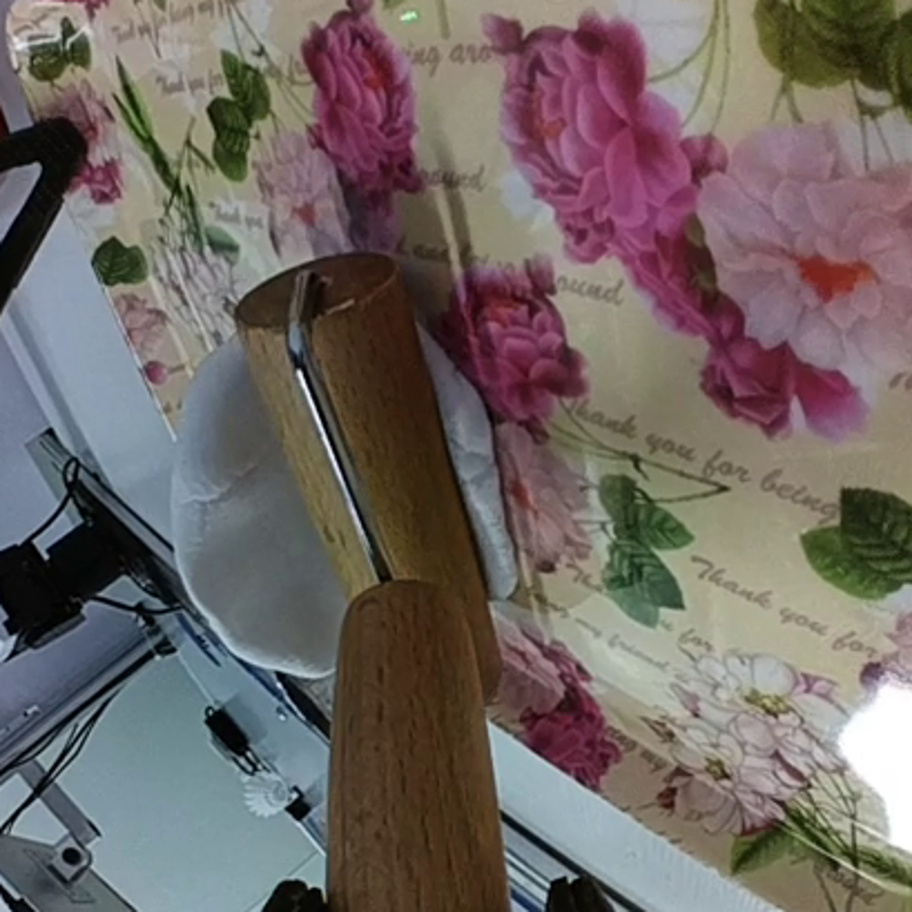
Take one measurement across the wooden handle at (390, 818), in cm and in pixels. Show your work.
Physical span ≈ 2.4 cm
Opposite edges: (330, 820), (497, 817)
Span in the image = √((497 - 330)² + (820 - 817)²) = 167 px
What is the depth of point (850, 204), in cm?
7.2
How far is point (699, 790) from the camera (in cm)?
17.7
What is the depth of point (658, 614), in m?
0.147
